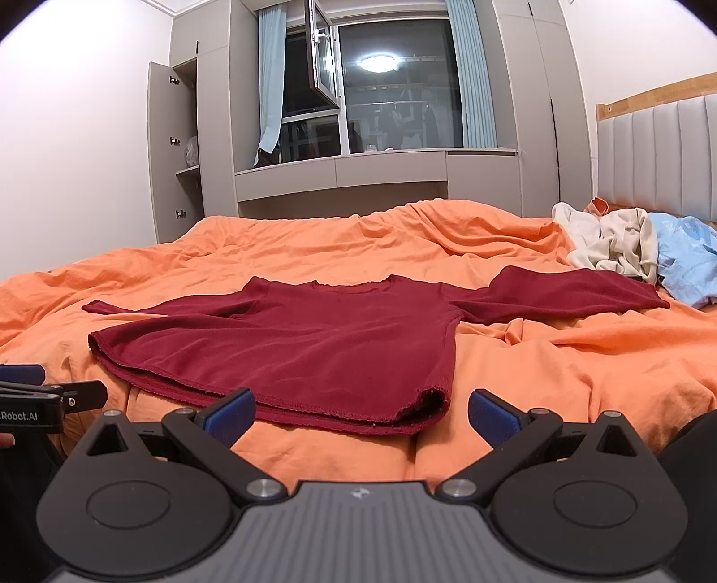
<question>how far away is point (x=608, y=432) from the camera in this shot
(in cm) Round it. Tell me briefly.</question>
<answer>Somewhere near 7 cm.</answer>
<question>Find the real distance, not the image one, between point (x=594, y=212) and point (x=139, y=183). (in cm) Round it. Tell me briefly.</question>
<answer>Approximately 258 cm.</answer>
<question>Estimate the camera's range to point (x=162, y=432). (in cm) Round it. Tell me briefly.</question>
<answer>About 8 cm from the camera.</answer>
